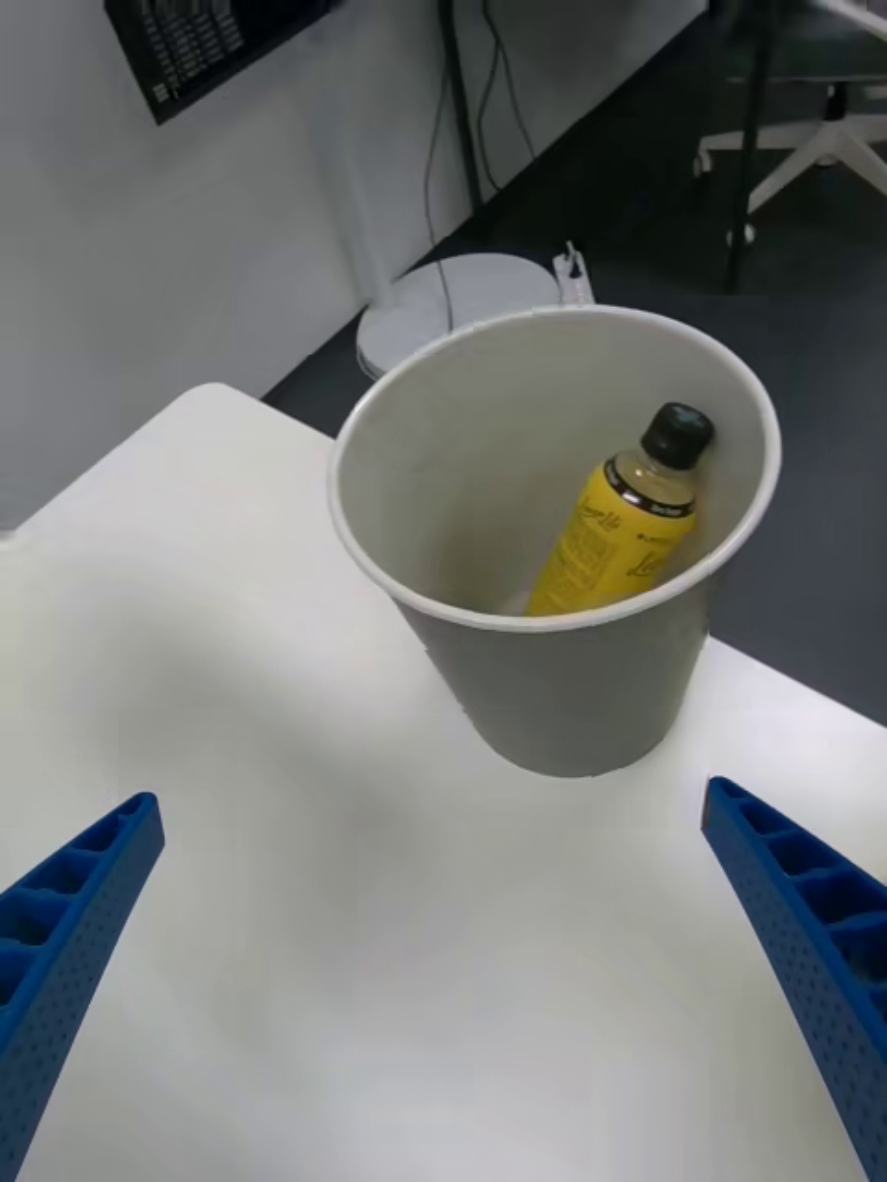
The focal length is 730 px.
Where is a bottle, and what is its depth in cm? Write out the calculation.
Position in the image: (629, 519)
Edges: (580, 496), (677, 546)
Span in pixels = √((677 − 580)² + (546 − 496)²) = 109 px
Actual span ≈ 5.8 cm
Distance from the camera = focal length × actual span ÷ span in pixels = 730 × 5.8 ÷ 109 = 38.8 cm
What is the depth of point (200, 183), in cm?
157.1
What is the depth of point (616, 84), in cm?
254.9
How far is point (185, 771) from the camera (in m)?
0.54
